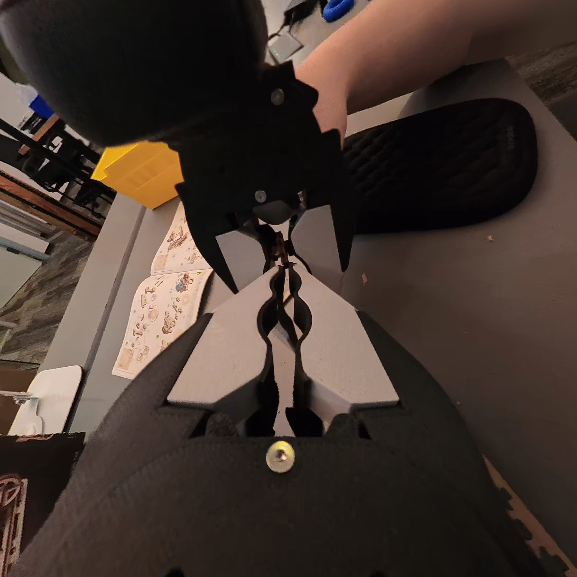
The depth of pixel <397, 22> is 17.5 centimeters.
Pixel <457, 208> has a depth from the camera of 18.5 centimeters.
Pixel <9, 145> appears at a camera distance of 234.8 centimeters.
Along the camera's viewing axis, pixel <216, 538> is 4.0 centimeters out.
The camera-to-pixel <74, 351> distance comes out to 41.1 centimeters.
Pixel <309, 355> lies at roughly 7.7 centimeters from the camera.
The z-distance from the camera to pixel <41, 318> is 249.4 centimeters.
